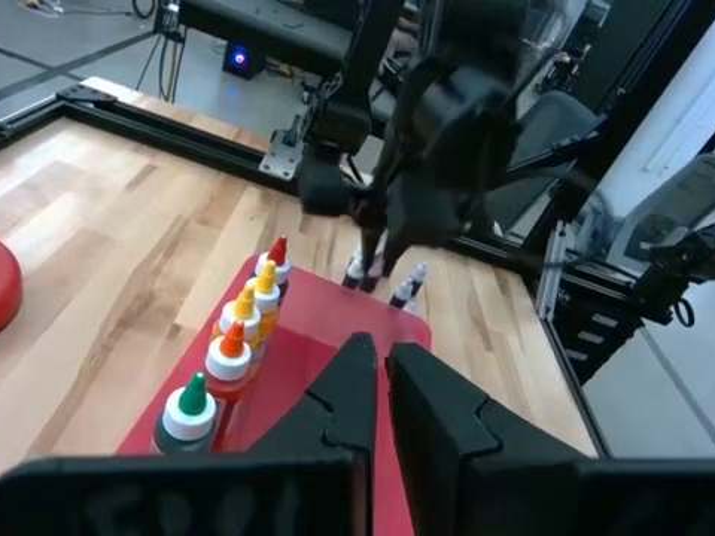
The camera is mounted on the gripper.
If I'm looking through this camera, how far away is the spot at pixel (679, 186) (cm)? approx. 246.6 cm
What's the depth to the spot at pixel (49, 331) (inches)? approx. 14.9 in
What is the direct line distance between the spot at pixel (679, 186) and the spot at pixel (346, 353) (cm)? approx. 291.1 cm
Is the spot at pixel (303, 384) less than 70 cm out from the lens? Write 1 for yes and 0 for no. 1
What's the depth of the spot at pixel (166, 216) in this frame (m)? approx. 0.561 m
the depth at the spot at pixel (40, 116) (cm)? approx. 61.1 cm
